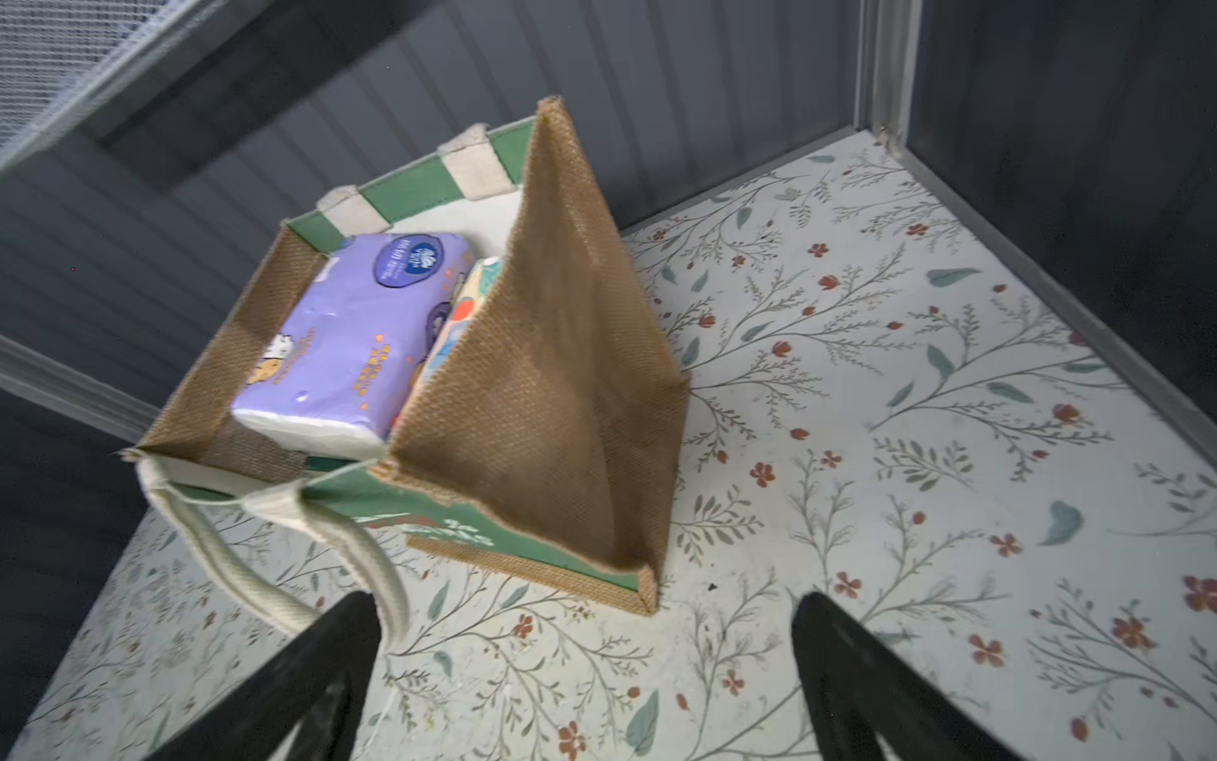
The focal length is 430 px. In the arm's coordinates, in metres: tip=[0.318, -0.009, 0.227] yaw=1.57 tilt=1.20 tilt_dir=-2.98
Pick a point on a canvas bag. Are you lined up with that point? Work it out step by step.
Canvas bag: pixel (526, 471)
Where the gripper would land if lowered vertically: (740, 706)
Offset right in the image ≈ -0.051 m
Offset up in the image ≈ 0.067 m
Image right, in the arm's axes = (cos(yaw), sin(yaw)) = (cos(1.57), sin(1.57)) = (0.001, 1.000)
Image up, in the arm's axes = (-sin(yaw), cos(yaw)) = (-1.000, 0.001)
Move = offset right × image right + offset up × image up = -0.051 × (0.001, 1.000) + 0.067 × (-1.000, 0.001) = (-0.067, -0.051) m
Goal = tip + move = (0.318, -0.009) + (-0.067, -0.051) = (0.251, -0.060) m
Distance to move = √((-0.067)² + (-0.051)²) = 0.084 m
Lined up (within 0.02 m)? 0.084 ≥ 0.02, so no
